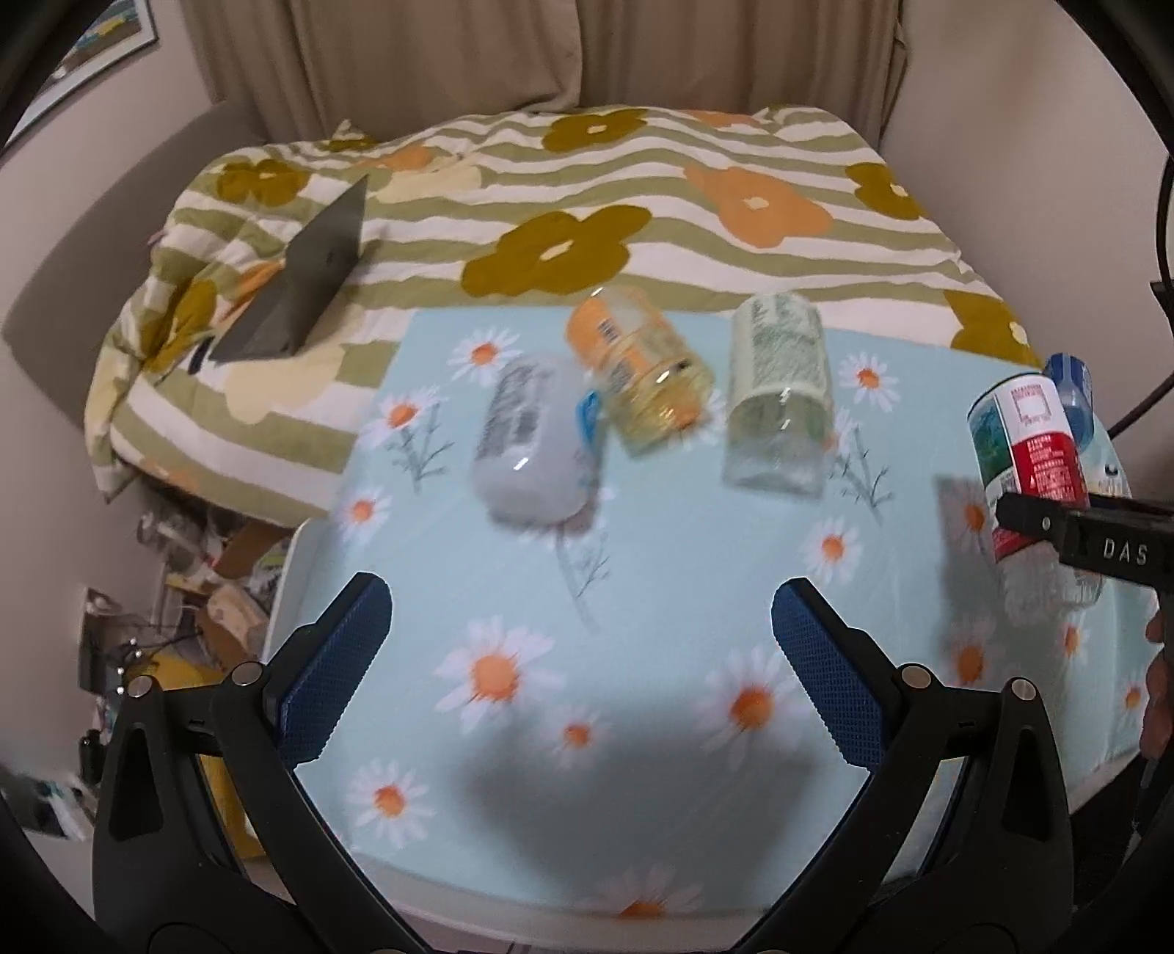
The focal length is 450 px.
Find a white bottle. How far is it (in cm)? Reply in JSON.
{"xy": [536, 465], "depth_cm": 20.8}
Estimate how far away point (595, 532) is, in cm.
24.5
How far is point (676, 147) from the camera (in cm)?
77.8
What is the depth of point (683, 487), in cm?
25.6
